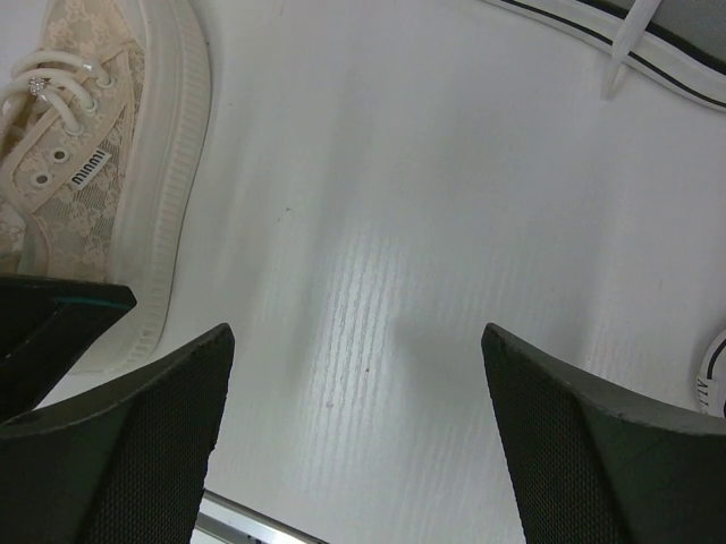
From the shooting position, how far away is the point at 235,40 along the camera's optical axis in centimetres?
26.9

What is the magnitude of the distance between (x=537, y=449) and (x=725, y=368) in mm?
117

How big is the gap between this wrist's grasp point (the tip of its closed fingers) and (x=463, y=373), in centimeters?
8.3

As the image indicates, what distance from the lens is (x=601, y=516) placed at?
0.075 meters

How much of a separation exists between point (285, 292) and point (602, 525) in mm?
190

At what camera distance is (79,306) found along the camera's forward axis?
20.1 centimetres

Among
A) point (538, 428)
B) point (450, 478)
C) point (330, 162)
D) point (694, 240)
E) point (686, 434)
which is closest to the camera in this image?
point (686, 434)

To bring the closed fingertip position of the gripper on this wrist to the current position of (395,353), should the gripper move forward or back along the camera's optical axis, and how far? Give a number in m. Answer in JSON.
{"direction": "forward", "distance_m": 0.072}

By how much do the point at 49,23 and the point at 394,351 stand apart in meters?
0.268

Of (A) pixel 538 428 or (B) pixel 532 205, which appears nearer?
(A) pixel 538 428

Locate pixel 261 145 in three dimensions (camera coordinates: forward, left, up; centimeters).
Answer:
(25.7, 5.8, 7.4)

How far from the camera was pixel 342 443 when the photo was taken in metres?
0.226

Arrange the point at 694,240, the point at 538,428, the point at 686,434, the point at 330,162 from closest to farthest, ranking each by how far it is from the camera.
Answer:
the point at 686,434, the point at 538,428, the point at 694,240, the point at 330,162

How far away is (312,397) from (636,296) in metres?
0.160

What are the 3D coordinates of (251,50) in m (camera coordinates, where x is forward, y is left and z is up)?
(0.264, 0.066, 0.134)

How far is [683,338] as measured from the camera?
0.594 feet

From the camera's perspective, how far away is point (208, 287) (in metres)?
0.261

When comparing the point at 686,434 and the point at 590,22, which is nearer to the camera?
the point at 686,434

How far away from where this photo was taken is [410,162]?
226 mm

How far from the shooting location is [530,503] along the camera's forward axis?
0.353ft

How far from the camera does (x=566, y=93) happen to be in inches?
8.02

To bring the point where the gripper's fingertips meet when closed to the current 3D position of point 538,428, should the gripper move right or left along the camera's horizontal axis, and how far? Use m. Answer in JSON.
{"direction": "right", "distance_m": 0.043}

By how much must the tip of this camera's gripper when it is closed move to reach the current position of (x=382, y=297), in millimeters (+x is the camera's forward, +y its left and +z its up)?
(76, -13, 8)

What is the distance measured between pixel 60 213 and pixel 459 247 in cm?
19.4

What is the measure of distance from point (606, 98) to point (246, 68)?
19.6 cm

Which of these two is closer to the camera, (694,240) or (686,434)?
(686,434)

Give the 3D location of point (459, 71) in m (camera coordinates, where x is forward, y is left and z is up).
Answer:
(0.221, -0.050, 0.101)
